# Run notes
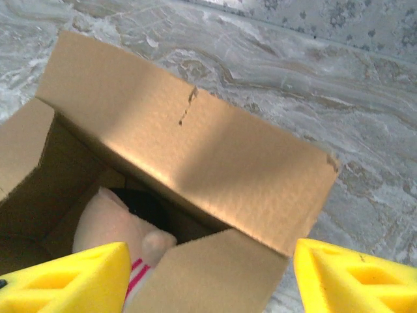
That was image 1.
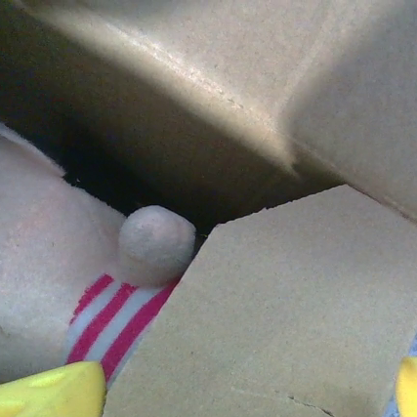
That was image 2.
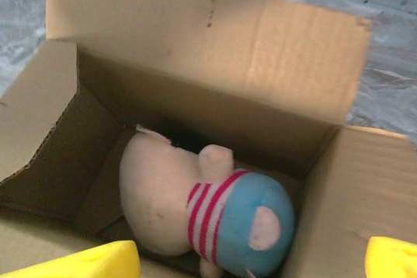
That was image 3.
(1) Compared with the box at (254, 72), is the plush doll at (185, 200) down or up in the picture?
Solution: Down
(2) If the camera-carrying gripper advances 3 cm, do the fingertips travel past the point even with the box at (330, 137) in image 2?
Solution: No
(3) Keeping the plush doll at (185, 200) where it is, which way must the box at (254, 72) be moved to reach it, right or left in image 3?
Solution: Left
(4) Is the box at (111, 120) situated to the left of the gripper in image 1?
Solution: Yes
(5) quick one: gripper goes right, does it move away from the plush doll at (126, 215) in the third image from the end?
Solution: Yes
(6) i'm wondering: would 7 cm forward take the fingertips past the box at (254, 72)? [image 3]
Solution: No
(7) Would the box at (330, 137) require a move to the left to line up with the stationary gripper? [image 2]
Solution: Yes
